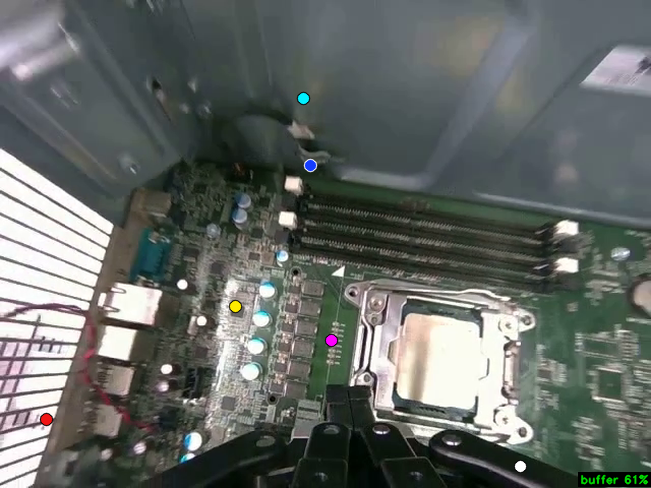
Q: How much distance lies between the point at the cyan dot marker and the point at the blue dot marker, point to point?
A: around 5.7 centimetres
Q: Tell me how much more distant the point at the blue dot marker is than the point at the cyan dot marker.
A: around 5.4 centimetres
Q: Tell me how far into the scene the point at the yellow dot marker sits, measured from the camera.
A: around 21.3 centimetres
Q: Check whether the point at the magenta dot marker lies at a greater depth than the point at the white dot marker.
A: yes
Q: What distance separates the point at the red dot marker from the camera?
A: around 15.9 centimetres
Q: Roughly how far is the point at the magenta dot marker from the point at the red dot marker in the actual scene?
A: around 12.7 centimetres
